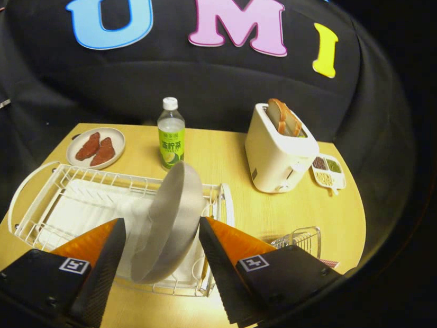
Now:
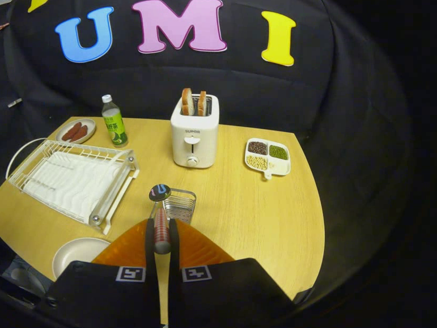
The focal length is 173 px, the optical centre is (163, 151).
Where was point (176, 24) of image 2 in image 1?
[238, 18]
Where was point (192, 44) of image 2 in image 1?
[254, 43]
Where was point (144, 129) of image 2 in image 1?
[193, 142]
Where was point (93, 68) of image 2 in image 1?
[119, 58]
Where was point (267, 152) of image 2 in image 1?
[326, 167]
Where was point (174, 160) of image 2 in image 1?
[256, 186]
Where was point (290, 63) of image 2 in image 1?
[333, 75]
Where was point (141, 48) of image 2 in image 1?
[193, 38]
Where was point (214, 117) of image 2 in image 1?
[312, 139]
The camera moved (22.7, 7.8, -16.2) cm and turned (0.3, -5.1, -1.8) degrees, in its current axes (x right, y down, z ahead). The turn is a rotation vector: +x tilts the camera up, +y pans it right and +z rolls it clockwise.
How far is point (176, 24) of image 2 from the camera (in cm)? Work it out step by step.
Same point in image 1: (238, 18)
Lens distortion: too large to triangulate
Depth by eye ≈ 47.5 cm
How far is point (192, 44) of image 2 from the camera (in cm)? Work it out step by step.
Same point in image 1: (254, 43)
Lens distortion: too large to triangulate
Depth by eye ≈ 52.9 cm
